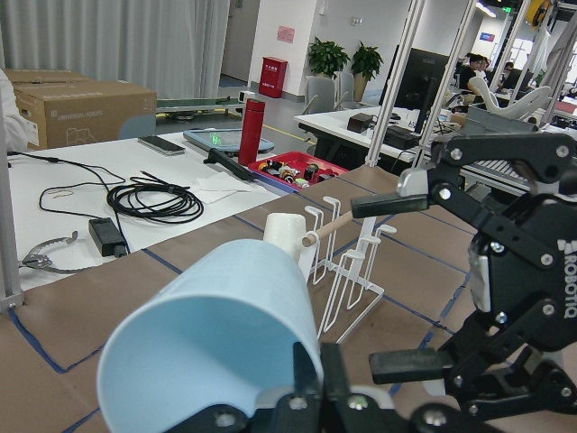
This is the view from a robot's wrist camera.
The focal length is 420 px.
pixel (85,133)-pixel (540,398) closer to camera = pixel (540,398)
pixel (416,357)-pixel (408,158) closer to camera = pixel (416,357)
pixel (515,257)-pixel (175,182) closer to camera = pixel (515,257)
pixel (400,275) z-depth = 847 millimetres
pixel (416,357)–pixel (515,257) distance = 75 millimetres
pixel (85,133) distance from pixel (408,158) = 2104 millimetres
